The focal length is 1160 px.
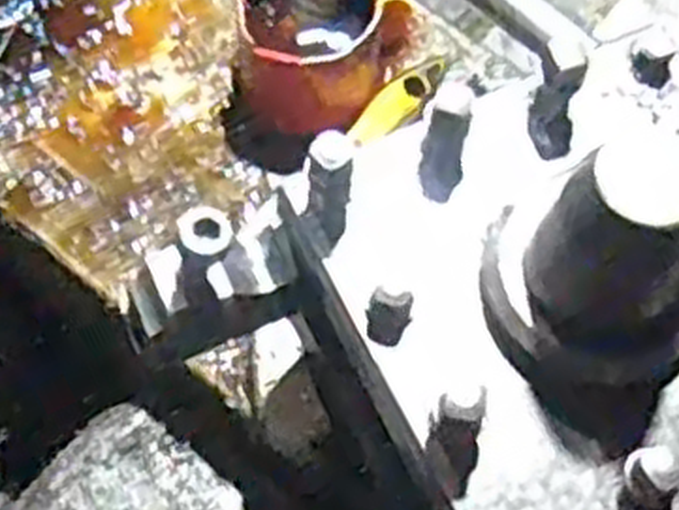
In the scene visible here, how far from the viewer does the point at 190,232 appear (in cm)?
32.9

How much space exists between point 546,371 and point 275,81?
254 mm

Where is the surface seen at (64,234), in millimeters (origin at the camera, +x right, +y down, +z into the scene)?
(-122, -9, 511)

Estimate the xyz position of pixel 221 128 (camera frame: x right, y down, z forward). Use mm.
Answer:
(-55, -58, 534)

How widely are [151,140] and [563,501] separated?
29.1 cm

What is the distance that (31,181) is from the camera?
20.53 inches

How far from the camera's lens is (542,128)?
0.35m

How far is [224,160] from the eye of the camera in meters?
0.53

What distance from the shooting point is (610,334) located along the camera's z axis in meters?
0.31

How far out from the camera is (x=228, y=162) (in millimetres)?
527

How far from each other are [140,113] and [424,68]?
13.4 centimetres

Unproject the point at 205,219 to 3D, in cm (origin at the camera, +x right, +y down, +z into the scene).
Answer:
(-3.8, -1.0, 33.1)

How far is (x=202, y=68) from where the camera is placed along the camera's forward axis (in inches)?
21.46

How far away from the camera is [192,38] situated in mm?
552

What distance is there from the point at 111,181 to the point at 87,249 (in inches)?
1.37

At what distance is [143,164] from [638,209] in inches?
11.91

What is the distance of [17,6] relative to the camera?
55.8 centimetres

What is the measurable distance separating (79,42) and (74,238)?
0.10 metres
